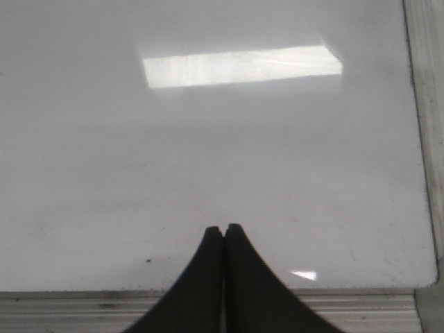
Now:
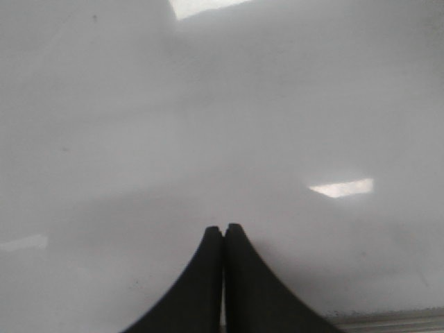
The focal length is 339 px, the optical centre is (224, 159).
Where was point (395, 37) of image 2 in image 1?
[341, 29]
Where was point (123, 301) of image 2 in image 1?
[17, 257]
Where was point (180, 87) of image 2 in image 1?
[138, 39]
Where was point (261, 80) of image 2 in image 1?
[218, 45]
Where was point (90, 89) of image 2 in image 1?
[45, 26]
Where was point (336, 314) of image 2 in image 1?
hidden
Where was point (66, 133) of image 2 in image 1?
[7, 64]
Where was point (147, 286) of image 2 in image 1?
[52, 243]
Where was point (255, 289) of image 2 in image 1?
on the gripper
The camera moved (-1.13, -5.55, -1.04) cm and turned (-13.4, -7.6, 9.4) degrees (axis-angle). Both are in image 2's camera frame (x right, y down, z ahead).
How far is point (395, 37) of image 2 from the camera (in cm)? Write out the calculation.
Match in image 1: (341, 29)
Lens distortion: small
Without the rotation = (341, 29) rotated by (13.4, 7.6, -9.4) degrees = (380, -111)
Disparity in y = -111 - 37 = -148 px
Pixels from centre = -111 - 159 = -270 px
Depth = (focal length × move down - pixels from centre × move ahead) / disparity = (339 × (-5.55) - (-270) × (-1.04)) / (-148) = (-1881.45 - 280.8) / (-148) = -2162.25 / (-148) = 14.6 cm
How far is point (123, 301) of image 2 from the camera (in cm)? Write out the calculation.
Match in image 1: (17, 257)
Lens distortion: small
Without the rotation = (17, 257) rotated by (13.4, 7.6, -9.4) degrees = (92, 197)
Disparity in y = 197 - 301 = -104 px
Pixels from centre = 197 - 159 = 38 px
Depth = (focal length × move down - pixels from centre × move ahead) / disparity = (339 × (-5.55) - 38 × (-1.04)) / (-104) = (-1881.45 - (-39.52)) / (-104) = -1841.93 / (-104) = 17.7 cm
